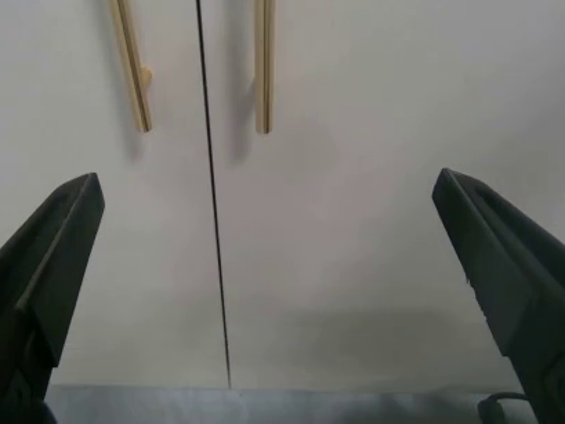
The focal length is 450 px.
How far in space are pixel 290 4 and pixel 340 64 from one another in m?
0.05

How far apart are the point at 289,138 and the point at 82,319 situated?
326 millimetres

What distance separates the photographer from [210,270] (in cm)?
42.7

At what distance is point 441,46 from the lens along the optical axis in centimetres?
27.8

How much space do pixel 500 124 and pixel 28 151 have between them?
337 millimetres

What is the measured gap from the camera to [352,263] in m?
0.43

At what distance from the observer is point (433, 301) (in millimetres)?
492

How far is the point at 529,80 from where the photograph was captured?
11.90 inches

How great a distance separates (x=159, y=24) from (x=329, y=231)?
22.1 centimetres

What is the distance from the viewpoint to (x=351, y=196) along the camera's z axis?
1.202ft

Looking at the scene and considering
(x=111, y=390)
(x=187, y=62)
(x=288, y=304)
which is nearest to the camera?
(x=187, y=62)

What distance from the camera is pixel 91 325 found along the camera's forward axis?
0.49m

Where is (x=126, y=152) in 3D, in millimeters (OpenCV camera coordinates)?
(-114, -44, 318)

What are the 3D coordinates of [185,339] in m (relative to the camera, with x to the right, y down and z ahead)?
(-0.114, 0.149, 0.522)

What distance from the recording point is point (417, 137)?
1.077 feet

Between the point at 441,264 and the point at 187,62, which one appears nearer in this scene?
the point at 187,62

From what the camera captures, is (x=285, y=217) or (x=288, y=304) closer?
(x=285, y=217)

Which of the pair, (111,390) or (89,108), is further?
(111,390)

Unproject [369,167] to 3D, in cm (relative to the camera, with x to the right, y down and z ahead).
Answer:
(6.5, -3.4, 34.6)

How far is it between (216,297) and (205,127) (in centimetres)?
21.4

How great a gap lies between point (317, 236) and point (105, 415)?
1.816 feet

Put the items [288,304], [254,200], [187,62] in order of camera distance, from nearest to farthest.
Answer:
[187,62] < [254,200] < [288,304]

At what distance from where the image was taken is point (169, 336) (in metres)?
0.52
